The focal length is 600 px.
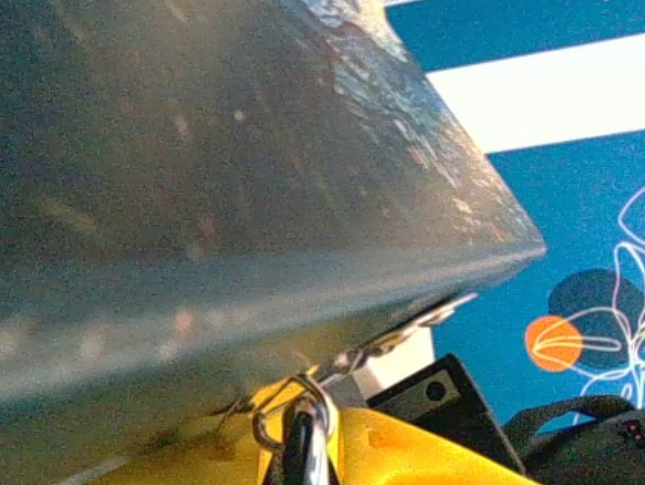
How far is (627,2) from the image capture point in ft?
2.322

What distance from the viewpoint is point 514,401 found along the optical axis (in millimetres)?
691

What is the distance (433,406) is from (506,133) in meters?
0.598

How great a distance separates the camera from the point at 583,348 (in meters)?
0.685

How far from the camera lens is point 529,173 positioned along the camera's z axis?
2.332 ft

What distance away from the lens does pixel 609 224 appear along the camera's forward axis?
694 millimetres

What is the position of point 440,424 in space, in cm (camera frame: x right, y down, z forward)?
(3.4, 5.2, 17.7)

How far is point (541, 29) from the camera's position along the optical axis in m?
0.721

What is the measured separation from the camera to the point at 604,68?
70.7cm

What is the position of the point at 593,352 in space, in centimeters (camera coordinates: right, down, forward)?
(29.9, 12.1, 68.3)

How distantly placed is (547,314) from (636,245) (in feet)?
0.406

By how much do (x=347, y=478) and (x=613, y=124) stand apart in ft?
2.394

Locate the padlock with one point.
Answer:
[306,468]

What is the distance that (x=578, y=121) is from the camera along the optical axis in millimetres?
707

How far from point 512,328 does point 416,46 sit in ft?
1.169
